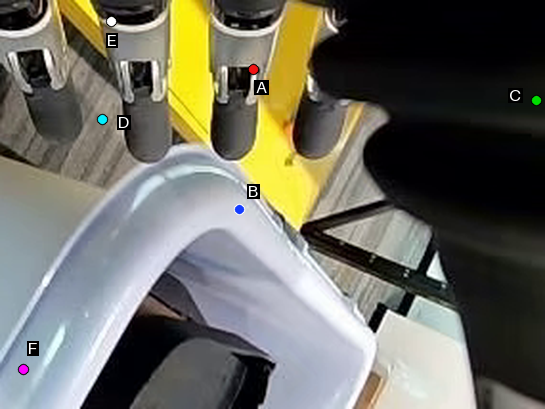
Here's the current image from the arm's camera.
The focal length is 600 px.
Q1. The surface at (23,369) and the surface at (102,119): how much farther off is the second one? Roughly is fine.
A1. 25 inches

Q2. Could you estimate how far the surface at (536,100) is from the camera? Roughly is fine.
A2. 2 inches

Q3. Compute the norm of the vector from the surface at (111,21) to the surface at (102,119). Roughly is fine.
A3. 27 inches

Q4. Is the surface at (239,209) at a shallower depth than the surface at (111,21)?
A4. nope

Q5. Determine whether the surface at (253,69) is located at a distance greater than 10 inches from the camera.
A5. nope

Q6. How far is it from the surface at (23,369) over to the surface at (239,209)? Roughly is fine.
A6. 4 inches

